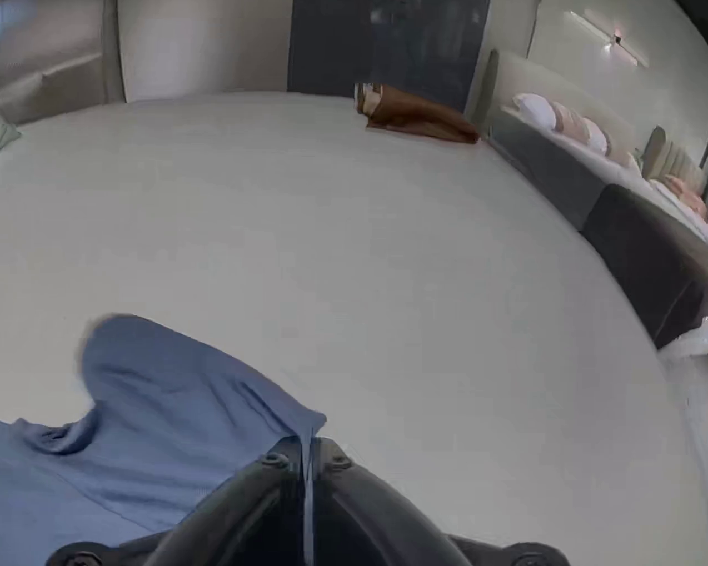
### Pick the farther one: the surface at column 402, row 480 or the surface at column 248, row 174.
The surface at column 248, row 174 is further.

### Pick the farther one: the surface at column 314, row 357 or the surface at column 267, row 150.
The surface at column 267, row 150 is further.

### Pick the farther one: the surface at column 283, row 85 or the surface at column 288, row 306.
The surface at column 283, row 85 is further.

